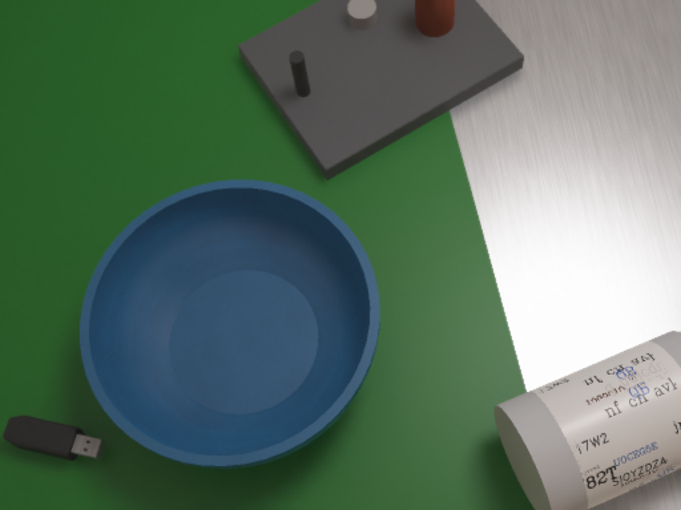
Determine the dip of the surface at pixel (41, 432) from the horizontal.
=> About 0°
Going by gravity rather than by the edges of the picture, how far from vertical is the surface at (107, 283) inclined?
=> About 8°
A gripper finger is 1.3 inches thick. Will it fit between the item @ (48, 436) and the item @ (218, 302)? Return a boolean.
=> False
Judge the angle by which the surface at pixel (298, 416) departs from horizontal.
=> About 38°
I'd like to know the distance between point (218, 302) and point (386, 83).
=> About 5.5 inches
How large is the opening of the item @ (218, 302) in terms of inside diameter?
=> About 4.7 inches
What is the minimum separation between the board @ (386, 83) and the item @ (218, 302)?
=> About 1.4 inches
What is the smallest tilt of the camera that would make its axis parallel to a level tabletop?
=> About 66°
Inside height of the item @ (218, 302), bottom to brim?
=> About 1.4 inches
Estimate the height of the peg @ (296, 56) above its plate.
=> About 1.2 inches
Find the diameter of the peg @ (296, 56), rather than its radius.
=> About 0.3 inches
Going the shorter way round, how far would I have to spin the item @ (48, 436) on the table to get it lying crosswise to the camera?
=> About 13°
